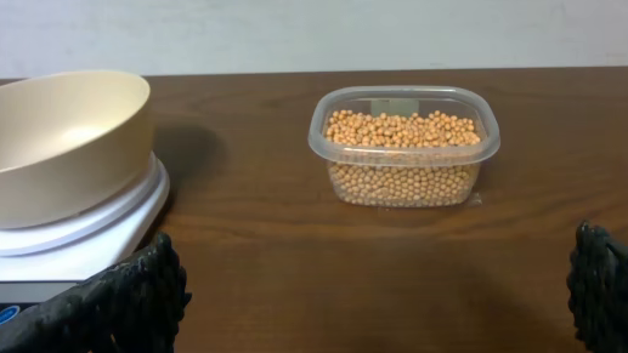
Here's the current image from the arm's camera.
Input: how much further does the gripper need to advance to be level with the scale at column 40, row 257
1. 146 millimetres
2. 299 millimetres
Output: 1.
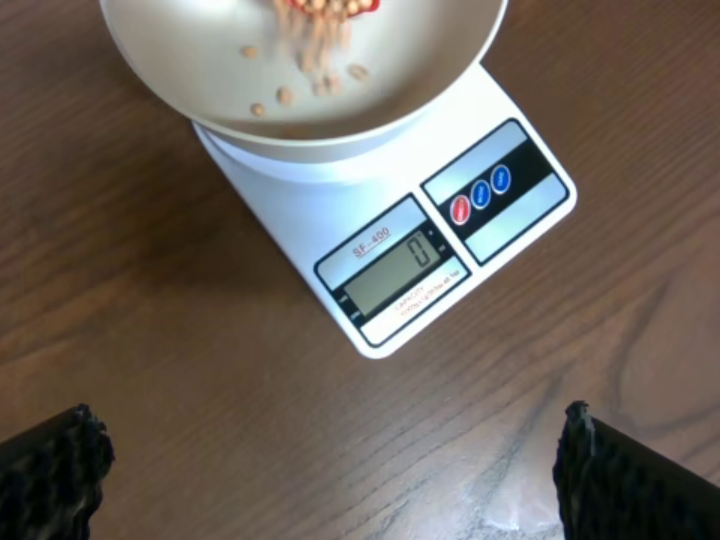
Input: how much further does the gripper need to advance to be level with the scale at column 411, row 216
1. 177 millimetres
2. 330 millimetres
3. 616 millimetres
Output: 1.
